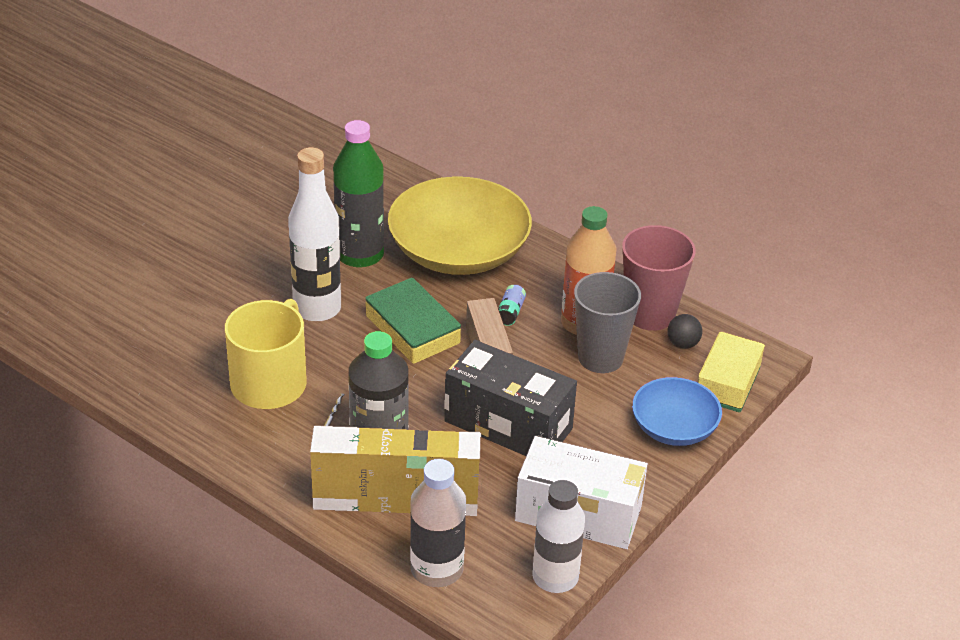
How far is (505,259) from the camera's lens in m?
2.115

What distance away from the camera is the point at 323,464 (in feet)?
5.885

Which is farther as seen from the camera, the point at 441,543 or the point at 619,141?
the point at 619,141

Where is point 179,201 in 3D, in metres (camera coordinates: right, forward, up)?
(-0.404, 2.251, 0.159)

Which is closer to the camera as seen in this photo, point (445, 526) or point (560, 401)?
point (445, 526)

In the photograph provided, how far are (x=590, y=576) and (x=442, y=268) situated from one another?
492 millimetres

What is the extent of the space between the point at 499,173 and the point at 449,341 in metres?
1.434

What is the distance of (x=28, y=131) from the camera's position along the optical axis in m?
2.361

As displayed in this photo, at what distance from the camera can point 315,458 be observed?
70.40 inches

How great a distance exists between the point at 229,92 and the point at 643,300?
2.496 feet

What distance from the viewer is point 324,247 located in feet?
6.575

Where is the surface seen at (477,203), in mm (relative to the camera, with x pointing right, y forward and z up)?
(-3, 2230, 155)

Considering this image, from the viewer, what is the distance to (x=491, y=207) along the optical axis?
2.224 meters

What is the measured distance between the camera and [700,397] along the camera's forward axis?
6.459 ft

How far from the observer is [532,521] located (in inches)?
72.03

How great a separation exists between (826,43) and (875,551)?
1542 mm

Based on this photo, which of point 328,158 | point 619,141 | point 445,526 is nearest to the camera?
point 445,526

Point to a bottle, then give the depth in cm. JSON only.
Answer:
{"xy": [359, 198], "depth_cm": 208.5}

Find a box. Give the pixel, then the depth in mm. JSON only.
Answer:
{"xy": [508, 398], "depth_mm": 1871}
